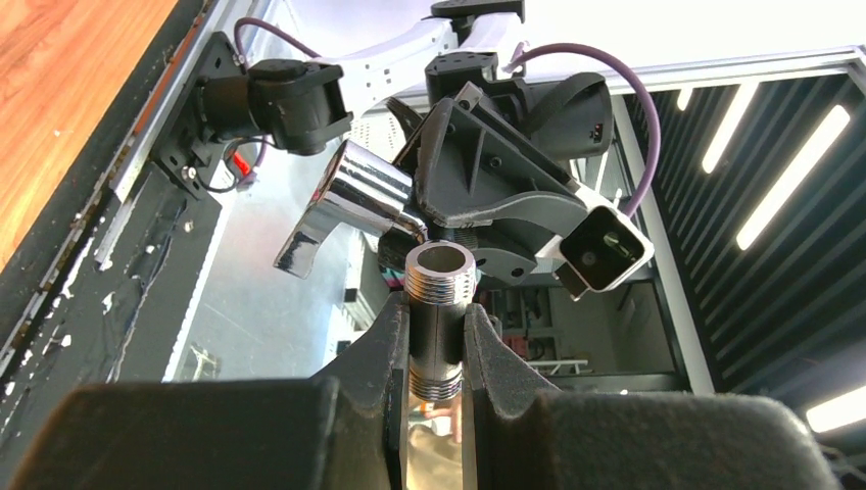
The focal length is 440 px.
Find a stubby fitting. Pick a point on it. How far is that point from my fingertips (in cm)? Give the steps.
Where the fingertips would meet: pixel (438, 304), depth ≈ 14.9 cm
Stubby fitting: pixel (440, 260), depth ≈ 13.0 cm
Forward = object depth − fingertip depth = 13.0 − 14.9 = -1.9 cm
Right of the fingertips ≈ 0.1 cm
Down from the fingertips ≈ -1.5 cm
Total distance = √(forward² + right² + down²) = √((-1.9)² + 0.1² + (-1.5)²) = 2.4 cm
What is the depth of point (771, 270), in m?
3.022
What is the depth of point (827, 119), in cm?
231.8
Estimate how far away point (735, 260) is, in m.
3.387
